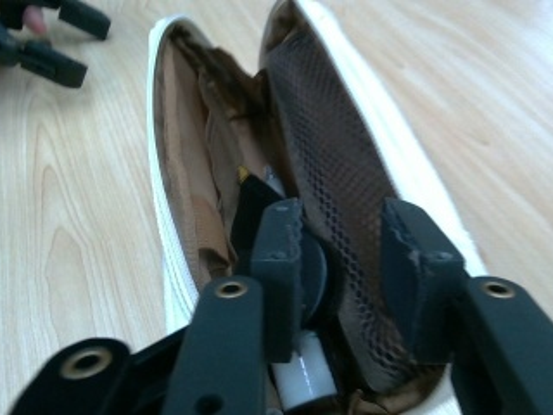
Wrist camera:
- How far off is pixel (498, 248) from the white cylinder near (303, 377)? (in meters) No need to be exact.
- A straight line from the white cylinder near (303, 377) to pixel (498, 248) would be 0.14 m long.
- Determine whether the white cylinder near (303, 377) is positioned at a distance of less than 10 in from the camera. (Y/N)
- Y.
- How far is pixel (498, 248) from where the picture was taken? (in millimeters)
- Seen from the camera, pixel (498, 248) lies at a depth of 209 mm.
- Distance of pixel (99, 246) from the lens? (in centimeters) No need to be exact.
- The depth of pixel (99, 246) is 25 cm.
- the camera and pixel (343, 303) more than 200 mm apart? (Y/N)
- N.
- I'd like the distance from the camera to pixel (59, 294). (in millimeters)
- Measured from the camera, pixel (59, 294) is 230 mm away.
